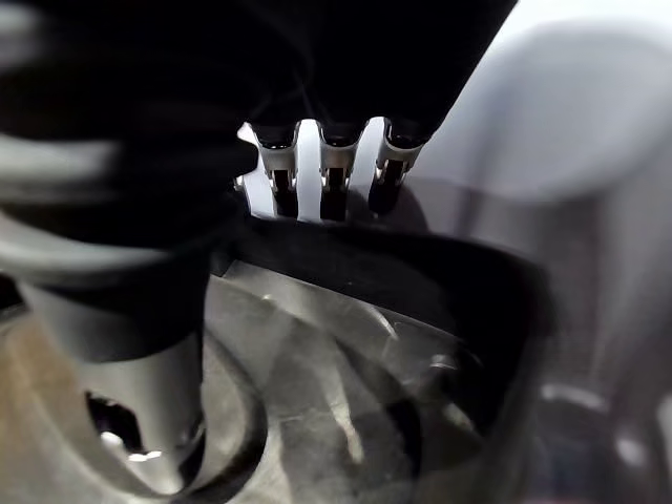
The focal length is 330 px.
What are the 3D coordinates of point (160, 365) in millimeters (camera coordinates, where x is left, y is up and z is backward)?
(33, -20, -70)

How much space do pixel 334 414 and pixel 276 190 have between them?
11.2 centimetres

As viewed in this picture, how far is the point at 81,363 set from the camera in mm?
65

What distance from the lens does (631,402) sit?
0.470ft

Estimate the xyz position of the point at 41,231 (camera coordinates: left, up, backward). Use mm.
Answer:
(42, 6, -50)

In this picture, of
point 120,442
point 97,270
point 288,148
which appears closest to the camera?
point 97,270

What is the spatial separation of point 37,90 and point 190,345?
0.052 metres

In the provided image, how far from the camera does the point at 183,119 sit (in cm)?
5.1

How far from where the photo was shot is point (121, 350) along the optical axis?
6.4cm

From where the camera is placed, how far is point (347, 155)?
12.8 cm

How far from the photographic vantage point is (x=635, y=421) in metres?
0.141

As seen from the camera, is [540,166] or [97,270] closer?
[97,270]

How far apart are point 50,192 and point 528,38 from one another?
0.193 m

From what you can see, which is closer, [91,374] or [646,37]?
[91,374]

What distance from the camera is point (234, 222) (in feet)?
0.219

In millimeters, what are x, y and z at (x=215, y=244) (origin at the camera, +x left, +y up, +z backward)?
(20, 5, -65)

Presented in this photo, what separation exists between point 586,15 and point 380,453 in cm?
21.1

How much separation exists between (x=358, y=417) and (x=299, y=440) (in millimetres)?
30

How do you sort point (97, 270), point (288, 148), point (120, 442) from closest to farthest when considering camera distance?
point (97, 270), point (120, 442), point (288, 148)

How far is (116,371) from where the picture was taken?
0.067 metres

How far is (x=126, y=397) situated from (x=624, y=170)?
202 millimetres

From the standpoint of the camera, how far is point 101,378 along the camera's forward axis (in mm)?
68

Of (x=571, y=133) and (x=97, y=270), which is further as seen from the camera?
(x=571, y=133)
